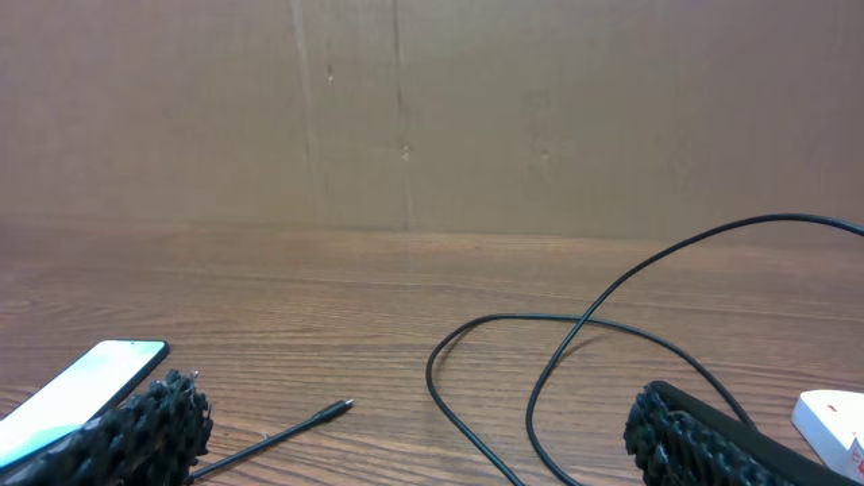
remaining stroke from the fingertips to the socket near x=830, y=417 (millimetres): 120
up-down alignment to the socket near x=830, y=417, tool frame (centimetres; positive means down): 13
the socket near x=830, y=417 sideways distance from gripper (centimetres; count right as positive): 24
